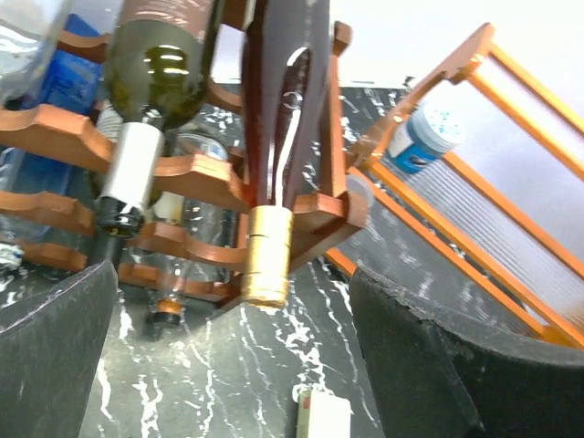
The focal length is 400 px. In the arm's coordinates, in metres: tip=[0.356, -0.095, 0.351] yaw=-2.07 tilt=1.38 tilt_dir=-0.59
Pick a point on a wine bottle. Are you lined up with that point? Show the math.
Wine bottle: pixel (286, 46)
Going straight down, the gripper lands at: (108, 372)
Gap right in the picture: about 0.062 m
Gap up in the picture: about 0.200 m
Picture right, in the arm's axes = (cos(yaw), sin(yaw)) = (cos(-2.07), sin(-2.07)) = (-0.479, -0.878)
Picture up, in the arm's axes = (-sin(yaw), cos(yaw)) = (0.878, -0.479)
Move = gap right * picture right + gap up * picture up = 0.062 * (-0.479, -0.878) + 0.200 * (0.878, -0.479) = (0.146, -0.150) m
Goal = tip + move = (0.356, -0.095) + (0.146, -0.150) = (0.502, -0.245) m
Length of the move = sqrt(0.146^2 + (-0.150)^2) = 0.209 m
Lined up (within 0.02 m)? 0.209 >= 0.02, so no
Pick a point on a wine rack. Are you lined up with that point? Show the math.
Wine rack: pixel (47, 131)
Going straight down, the gripper lands at: (108, 372)
Gap right in the picture: about -0.083 m
Gap up in the picture: about 0.102 m
Picture right, in the arm's axes = (cos(yaw), sin(yaw)) = (cos(-2.07), sin(-2.07)) = (-0.479, -0.878)
Picture up, in the arm's axes = (-sin(yaw), cos(yaw)) = (0.878, -0.479)
Move = gap right * picture right + gap up * picture up = -0.083 * (-0.479, -0.878) + 0.102 * (0.878, -0.479) = (0.129, 0.024) m
Goal = tip + move = (0.356, -0.095) + (0.129, 0.024) = (0.485, -0.071) m
Length of the move = sqrt(0.129^2 + 0.024^2) = 0.131 m
Lined up (within 0.02 m)? 0.131 >= 0.02, so no
